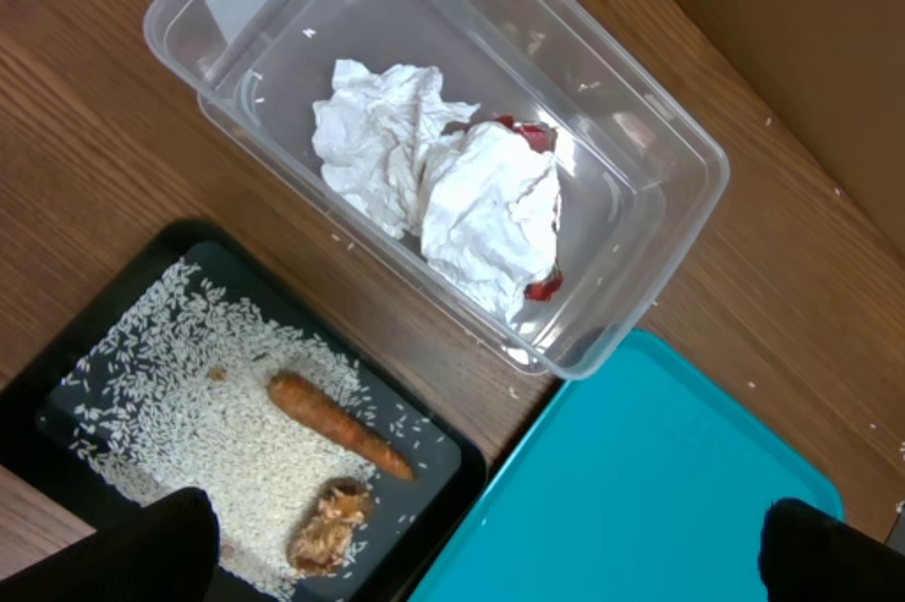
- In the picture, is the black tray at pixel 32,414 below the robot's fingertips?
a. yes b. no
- b
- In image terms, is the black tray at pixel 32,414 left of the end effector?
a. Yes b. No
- a
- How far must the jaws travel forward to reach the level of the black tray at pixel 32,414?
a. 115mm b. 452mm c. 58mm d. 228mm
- d
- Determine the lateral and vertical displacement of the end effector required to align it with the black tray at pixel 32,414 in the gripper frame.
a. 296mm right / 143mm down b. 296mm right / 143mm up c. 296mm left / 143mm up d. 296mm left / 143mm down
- d
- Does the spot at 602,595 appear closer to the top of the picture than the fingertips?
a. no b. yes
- a
